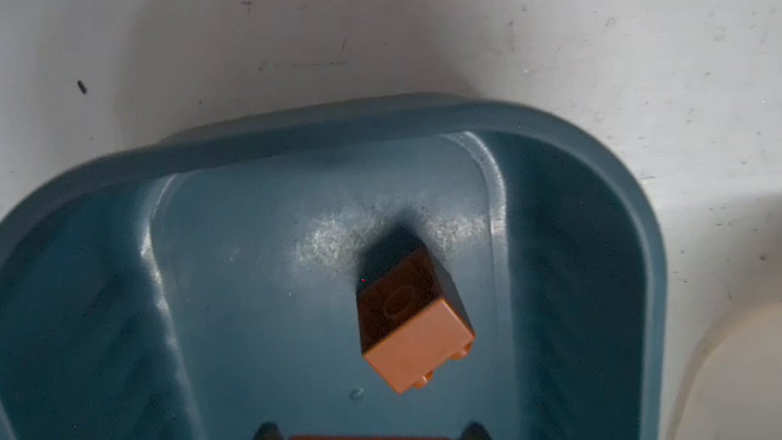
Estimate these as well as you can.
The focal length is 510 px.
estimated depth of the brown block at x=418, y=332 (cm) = 15.3
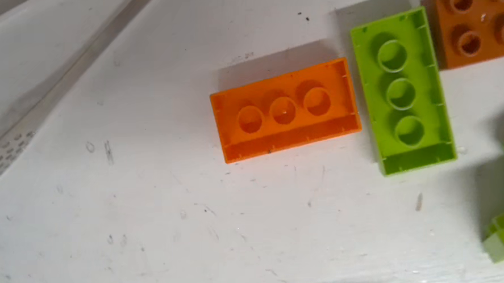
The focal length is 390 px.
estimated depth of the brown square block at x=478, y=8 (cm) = 15.5
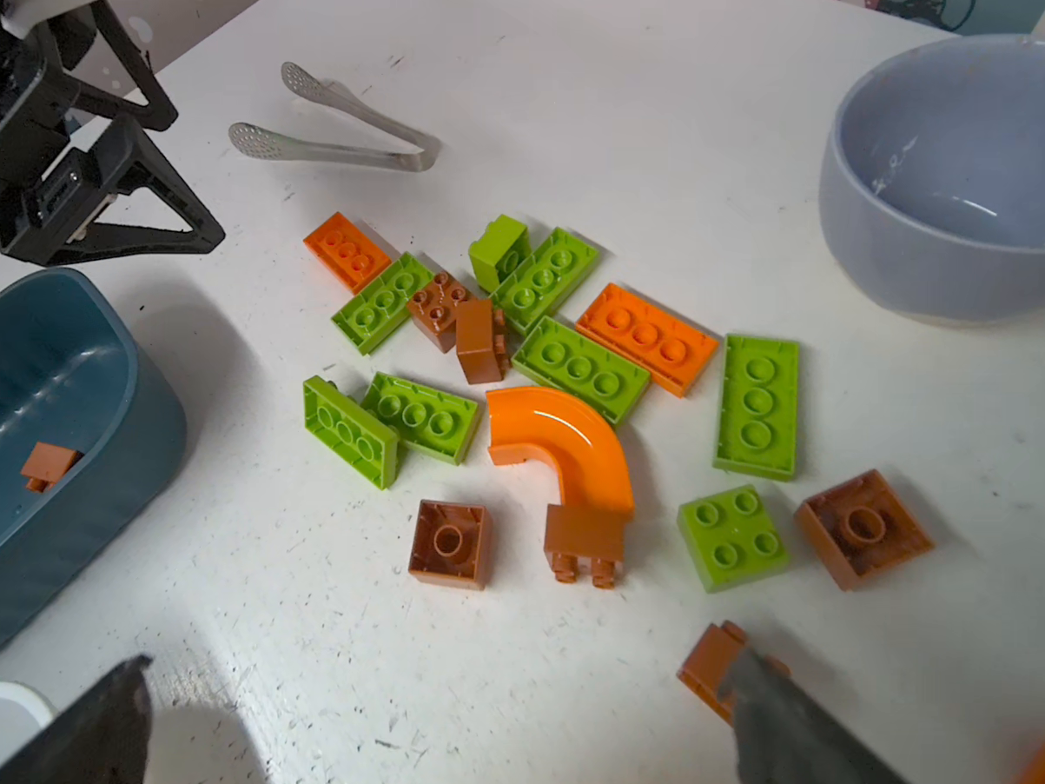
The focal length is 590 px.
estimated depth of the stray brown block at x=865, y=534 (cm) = 23.4
